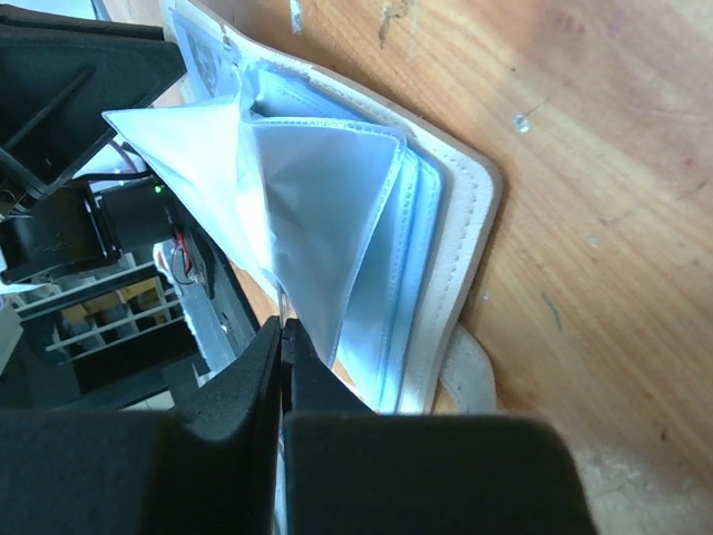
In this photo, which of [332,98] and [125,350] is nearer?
[332,98]

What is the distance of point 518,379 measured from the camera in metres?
0.10

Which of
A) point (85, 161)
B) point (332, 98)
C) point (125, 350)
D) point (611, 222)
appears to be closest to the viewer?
point (611, 222)

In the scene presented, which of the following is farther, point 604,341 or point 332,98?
point 332,98

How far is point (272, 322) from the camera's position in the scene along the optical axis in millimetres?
132

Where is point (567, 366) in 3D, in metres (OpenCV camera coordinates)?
(0.037, 0.017, 0.089)

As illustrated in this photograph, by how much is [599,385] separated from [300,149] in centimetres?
7.6

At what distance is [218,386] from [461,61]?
0.07m

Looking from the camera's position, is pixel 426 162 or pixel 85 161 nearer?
pixel 426 162

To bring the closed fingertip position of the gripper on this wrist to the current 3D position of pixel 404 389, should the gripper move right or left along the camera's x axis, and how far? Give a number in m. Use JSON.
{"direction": "right", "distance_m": 0.035}

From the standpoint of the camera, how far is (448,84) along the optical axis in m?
0.09

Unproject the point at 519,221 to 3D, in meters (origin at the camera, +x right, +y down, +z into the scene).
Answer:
(0.028, -0.008, 0.087)

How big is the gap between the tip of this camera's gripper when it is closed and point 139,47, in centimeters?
12.0

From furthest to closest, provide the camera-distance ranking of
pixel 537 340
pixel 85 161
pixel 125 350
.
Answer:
1. pixel 125 350
2. pixel 85 161
3. pixel 537 340

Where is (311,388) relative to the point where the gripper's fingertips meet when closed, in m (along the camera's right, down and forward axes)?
(0.013, 0.003, -0.061)

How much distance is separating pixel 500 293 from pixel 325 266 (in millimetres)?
41

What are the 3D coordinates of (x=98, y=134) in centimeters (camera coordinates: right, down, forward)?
(-10.6, -5.5, 18.6)

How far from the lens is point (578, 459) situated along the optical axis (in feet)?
0.31

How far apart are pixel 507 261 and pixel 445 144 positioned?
25mm

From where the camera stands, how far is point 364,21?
0.10 meters

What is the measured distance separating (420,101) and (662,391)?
6.5 centimetres

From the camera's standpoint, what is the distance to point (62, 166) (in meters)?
0.19

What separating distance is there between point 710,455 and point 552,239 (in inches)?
1.44

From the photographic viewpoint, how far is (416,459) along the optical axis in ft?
0.10

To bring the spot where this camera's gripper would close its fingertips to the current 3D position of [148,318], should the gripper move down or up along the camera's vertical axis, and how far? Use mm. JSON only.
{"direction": "down", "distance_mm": 391}

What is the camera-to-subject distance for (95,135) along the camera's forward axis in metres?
0.19

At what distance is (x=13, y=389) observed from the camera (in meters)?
3.09
